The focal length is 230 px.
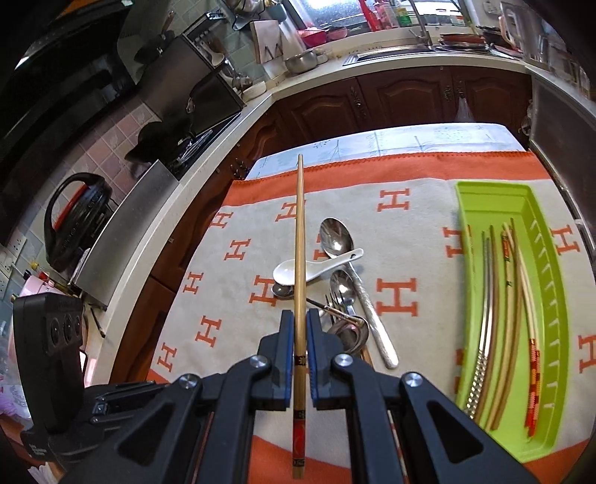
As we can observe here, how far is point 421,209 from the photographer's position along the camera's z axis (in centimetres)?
26.7

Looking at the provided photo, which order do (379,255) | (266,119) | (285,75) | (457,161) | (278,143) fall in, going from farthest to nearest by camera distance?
(285,75) → (278,143) → (266,119) → (457,161) → (379,255)

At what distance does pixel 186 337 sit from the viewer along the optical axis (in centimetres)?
31.5

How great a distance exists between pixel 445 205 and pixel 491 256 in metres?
0.097

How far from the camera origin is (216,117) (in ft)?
2.430

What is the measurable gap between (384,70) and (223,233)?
2.494 feet

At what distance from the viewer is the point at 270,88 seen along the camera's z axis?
84.4 cm

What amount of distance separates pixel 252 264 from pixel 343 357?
27.7cm

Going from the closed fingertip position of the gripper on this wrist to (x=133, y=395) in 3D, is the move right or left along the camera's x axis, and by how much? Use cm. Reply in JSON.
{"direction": "left", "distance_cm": 12.9}

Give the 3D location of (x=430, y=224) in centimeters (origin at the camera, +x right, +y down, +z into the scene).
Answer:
(16.5, -4.0, 24.9)

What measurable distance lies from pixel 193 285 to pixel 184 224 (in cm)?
16.8

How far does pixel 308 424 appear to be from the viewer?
0.592 ft

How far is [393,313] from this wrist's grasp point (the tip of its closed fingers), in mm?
129

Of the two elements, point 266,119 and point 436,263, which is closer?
point 436,263

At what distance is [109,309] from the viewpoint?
317mm

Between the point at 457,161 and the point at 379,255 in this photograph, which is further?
the point at 457,161

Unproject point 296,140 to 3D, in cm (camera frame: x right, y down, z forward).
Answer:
(-1.0, -51.2, 91.2)

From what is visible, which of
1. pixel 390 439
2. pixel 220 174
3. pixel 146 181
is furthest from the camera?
pixel 220 174

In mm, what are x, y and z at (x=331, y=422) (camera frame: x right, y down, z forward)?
(32, 159, 174)

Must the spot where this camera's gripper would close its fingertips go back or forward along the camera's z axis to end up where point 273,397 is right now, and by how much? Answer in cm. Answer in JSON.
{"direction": "back", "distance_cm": 6.2}

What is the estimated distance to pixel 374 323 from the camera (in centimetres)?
21.5

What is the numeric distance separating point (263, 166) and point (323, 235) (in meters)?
0.345

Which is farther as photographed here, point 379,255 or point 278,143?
point 278,143

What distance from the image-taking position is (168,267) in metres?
0.434

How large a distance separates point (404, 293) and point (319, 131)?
2.762 feet

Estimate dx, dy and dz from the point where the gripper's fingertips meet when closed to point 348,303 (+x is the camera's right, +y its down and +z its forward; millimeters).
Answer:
(52, 14, 108)

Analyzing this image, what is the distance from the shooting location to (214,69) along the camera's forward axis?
1.543ft
